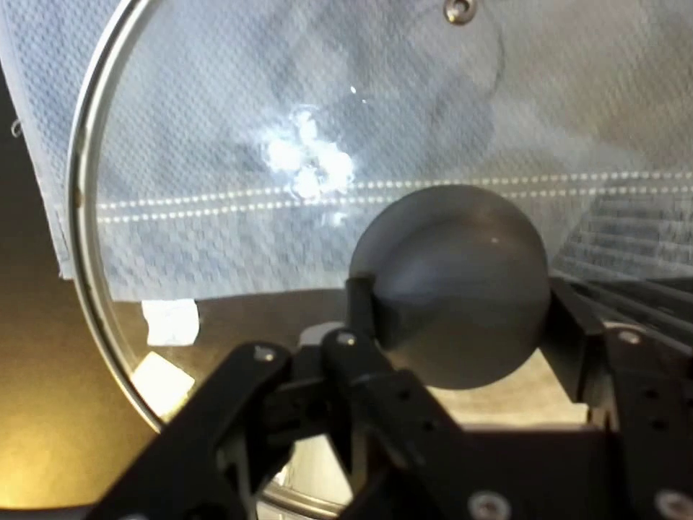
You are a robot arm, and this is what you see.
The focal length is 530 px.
Is the camera closer to the spot at (89, 415) than to the spot at (598, 452)? Reply YES or NO. Answer: NO
Of the two, the spot at (387, 193) and the spot at (82, 336), which is closest to the camera? Answer: the spot at (387, 193)
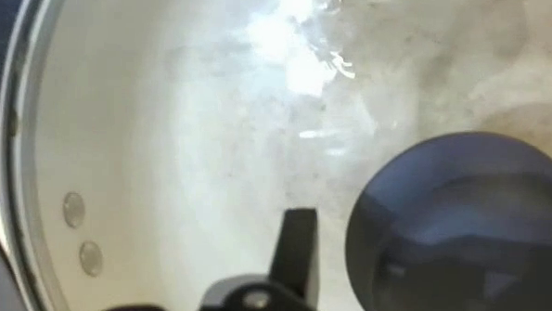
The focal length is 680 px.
Of the two, the spot at (545, 221) and the lid at (197, 48), which is closest to the camera? Answer: the spot at (545, 221)
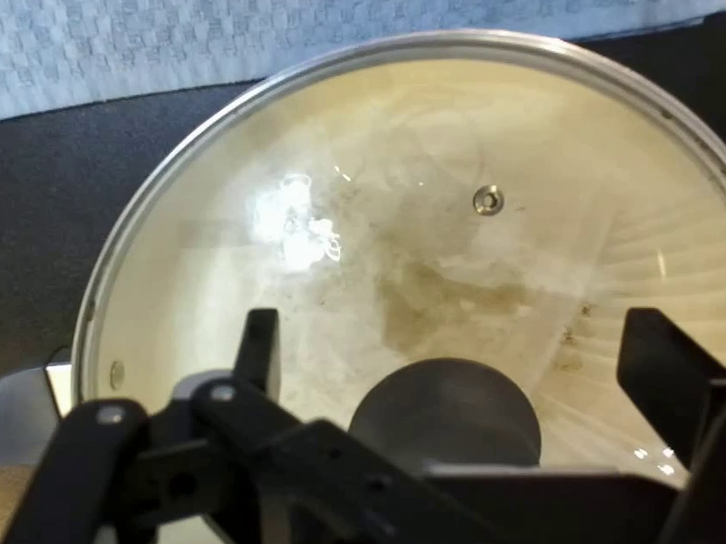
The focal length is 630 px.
Of the two, the spot at (642, 494) and the spot at (478, 2), which is closest to the camera? Answer: the spot at (642, 494)
